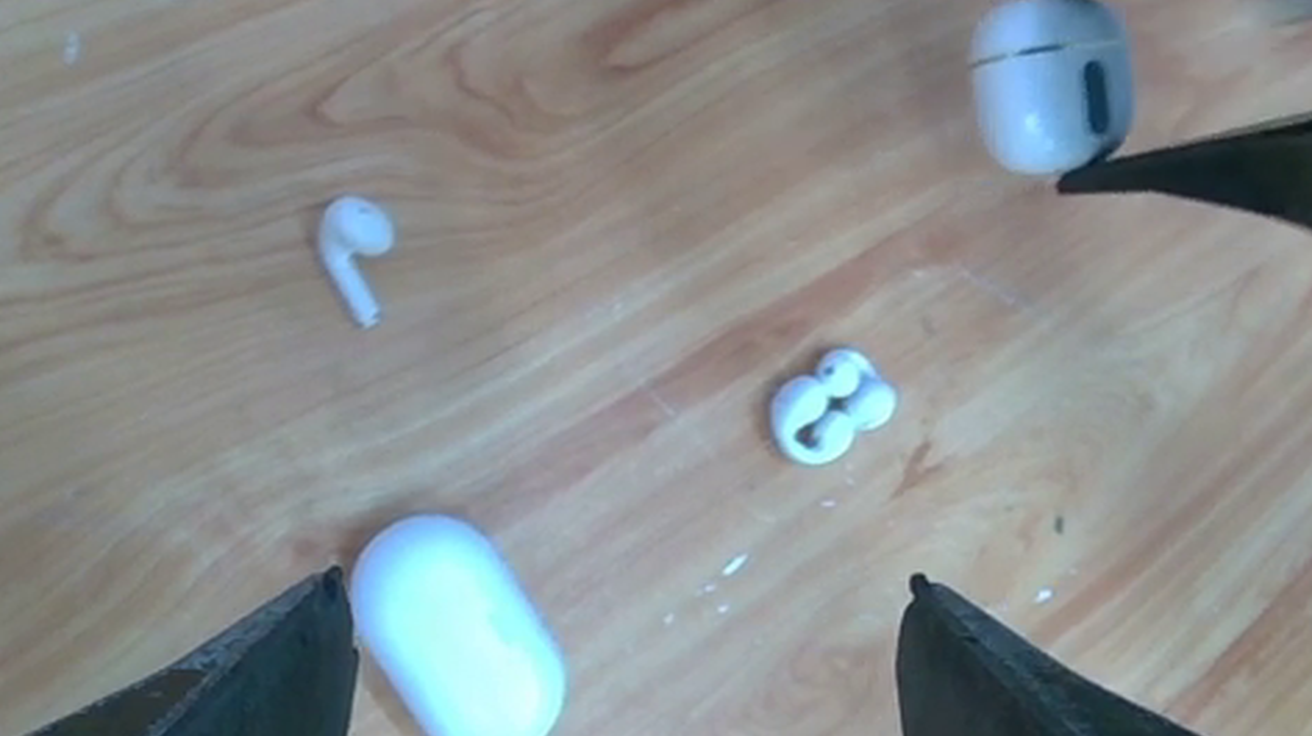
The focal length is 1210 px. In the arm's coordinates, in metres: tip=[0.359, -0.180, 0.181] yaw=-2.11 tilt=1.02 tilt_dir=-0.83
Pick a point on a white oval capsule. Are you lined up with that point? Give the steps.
White oval capsule: pixel (460, 637)
Where the gripper would land if lowered vertically: (331, 561)
Gap right in the picture ~ 0.027 m
Gap up in the picture ~ -0.018 m
Picture right, in the arm's axes = (cos(yaw), sin(yaw)) = (cos(-2.11), sin(-2.11)) = (-0.513, -0.858)
Picture up, in the arm's axes = (-sin(yaw), cos(yaw)) = (0.858, -0.513)
Move = gap right * picture right + gap up * picture up = 0.027 * (-0.513, -0.858) + (-0.018) * (0.858, -0.513) = (-0.029, -0.014) m
Goal = tip + move = (0.359, -0.180) + (-0.029, -0.014) = (0.330, -0.194) m
Length of the move = sqrt((-0.029)**2 + (-0.014)**2) = 0.032 m
Lined up (within 0.02 m)? 0.032 >= 0.02, so no
